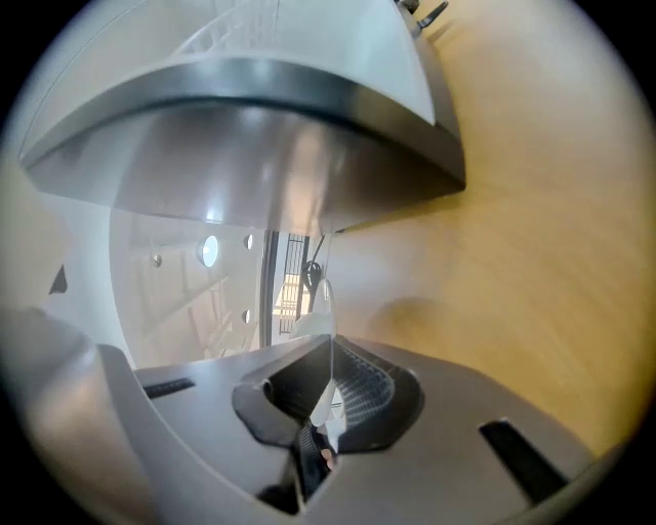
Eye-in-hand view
Please tell me the depth of point (x=286, y=346) as seen from the camera.
A) 87 mm B) 266 mm C) 152 mm D) 463 mm
-> A
More than 1000 mm between the camera and point (x=319, y=269)?
A) No B) Yes
-> A
Point (x=322, y=268) or point (x=354, y=366), which one's closer?
A) point (x=322, y=268) B) point (x=354, y=366)
-> B
If I'm looking through this camera, how far away is point (x=253, y=363)?
A) 40 mm B) 61 mm
-> B
I need the actual distance from point (x=469, y=210) to point (x=286, y=346), not the on-screen one.
A) 230 mm B) 141 mm C) 375 mm D) 611 mm
-> B
Camera distance of point (x=469, y=210)?
A) 50 mm B) 74 mm
-> B
Give me the range from the camera to point (x=290, y=366).
A) 30 mm B) 65 mm
-> B
How long would a straight line from point (x=354, y=366) to point (x=290, y=366) be?
A) 38 mm B) 22 mm C) 64 mm
-> A
